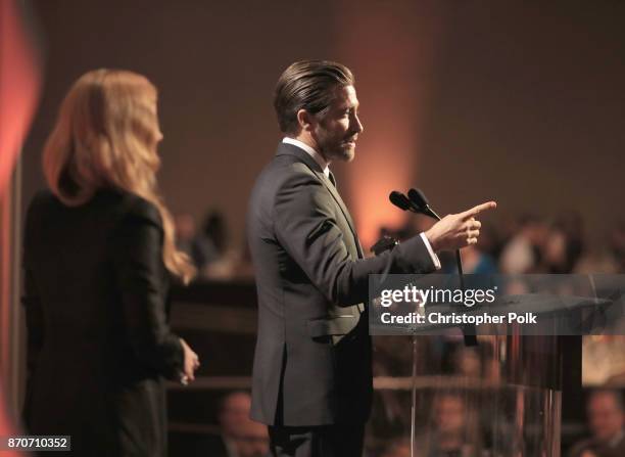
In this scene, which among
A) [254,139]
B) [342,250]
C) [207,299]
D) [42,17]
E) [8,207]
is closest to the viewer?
[342,250]

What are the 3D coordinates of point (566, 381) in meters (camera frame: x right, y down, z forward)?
(0.63, 0.38, 5.31)

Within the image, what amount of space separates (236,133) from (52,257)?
14.4 meters

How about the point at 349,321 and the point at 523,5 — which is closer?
the point at 349,321

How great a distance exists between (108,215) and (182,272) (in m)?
0.49

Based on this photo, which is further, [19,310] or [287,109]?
[19,310]

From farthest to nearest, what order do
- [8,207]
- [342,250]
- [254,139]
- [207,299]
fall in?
1. [254,139]
2. [207,299]
3. [8,207]
4. [342,250]

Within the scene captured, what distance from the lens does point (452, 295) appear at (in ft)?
17.7

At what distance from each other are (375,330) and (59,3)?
20.9 feet

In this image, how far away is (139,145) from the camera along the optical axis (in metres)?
5.51

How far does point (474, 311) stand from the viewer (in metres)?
5.32

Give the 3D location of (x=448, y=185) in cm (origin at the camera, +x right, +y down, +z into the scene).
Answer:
(117, -37, 1844)

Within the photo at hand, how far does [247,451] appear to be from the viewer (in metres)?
9.43

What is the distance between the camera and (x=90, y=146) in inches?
213

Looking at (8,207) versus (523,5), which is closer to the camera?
(8,207)

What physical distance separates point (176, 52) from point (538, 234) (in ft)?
15.4

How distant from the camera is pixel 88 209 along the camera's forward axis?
538 cm

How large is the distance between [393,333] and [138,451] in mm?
764

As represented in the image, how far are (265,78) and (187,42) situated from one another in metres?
0.82

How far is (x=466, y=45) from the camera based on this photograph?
786 inches

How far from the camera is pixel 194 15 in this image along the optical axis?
1994 cm

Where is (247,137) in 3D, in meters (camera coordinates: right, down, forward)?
(-0.60, -0.84, 19.92)

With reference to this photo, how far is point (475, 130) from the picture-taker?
20.0 metres
